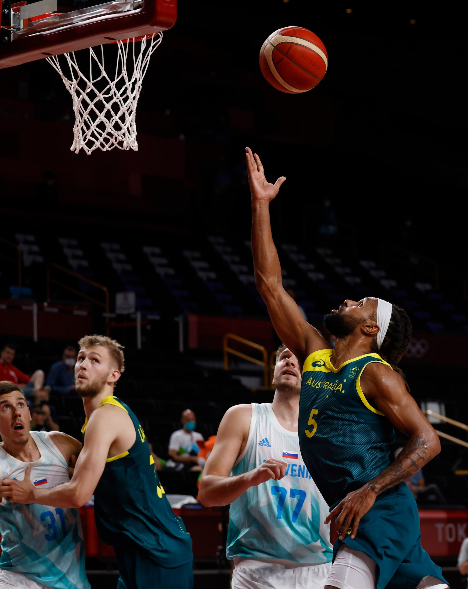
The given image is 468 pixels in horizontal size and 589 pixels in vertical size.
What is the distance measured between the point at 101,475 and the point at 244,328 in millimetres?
13562

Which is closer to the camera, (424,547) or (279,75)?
(279,75)

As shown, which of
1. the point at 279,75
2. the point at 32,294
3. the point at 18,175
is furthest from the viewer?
the point at 18,175

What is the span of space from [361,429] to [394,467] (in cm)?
23

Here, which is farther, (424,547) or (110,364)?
(424,547)

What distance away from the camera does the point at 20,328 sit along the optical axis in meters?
14.5

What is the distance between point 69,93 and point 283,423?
1769 centimetres

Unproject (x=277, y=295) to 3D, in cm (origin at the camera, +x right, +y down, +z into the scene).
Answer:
(20, 0, 385)

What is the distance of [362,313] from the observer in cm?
383

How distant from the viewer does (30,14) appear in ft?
16.4

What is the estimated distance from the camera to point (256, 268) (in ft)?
12.9

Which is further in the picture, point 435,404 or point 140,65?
point 435,404

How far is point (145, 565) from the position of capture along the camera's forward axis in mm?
4184

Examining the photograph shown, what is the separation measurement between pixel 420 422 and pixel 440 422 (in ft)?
43.0

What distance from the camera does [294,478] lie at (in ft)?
15.0

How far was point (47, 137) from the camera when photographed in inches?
773

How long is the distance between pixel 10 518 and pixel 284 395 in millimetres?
1641

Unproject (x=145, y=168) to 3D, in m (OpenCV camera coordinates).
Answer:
(-2.28, -3.24, 21.25)

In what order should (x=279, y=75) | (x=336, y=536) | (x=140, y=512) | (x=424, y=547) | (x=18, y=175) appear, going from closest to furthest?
(x=336, y=536) → (x=140, y=512) → (x=279, y=75) → (x=424, y=547) → (x=18, y=175)

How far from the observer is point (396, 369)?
3.85 metres

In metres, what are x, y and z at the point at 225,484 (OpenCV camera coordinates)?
(-0.04, 0.96, 4.18)

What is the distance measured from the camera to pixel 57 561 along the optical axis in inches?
169

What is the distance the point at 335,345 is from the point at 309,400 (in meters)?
0.30
